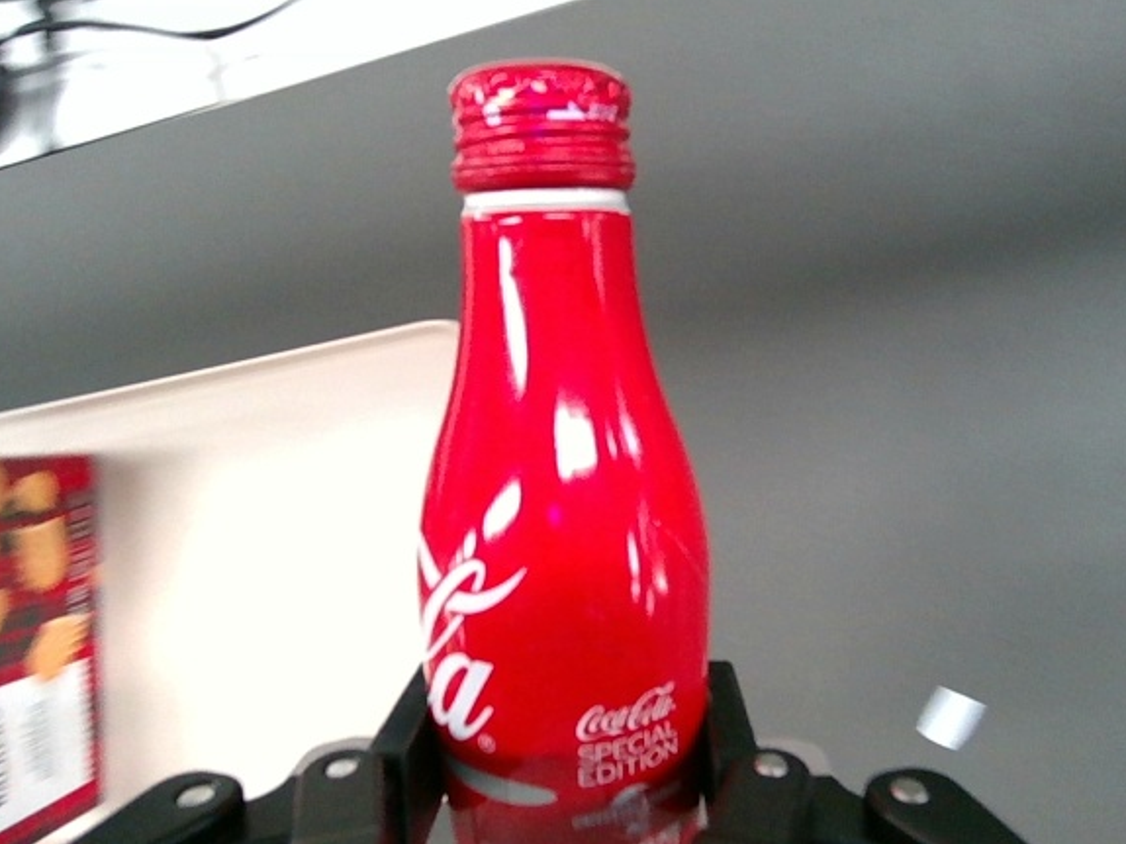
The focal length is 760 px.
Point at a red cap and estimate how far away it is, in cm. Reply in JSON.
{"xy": [537, 124], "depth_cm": 9.9}
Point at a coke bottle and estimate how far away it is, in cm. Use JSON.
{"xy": [563, 555], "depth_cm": 10.2}
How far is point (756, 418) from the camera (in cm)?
40.4
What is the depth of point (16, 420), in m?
0.45
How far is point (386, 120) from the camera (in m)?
0.42
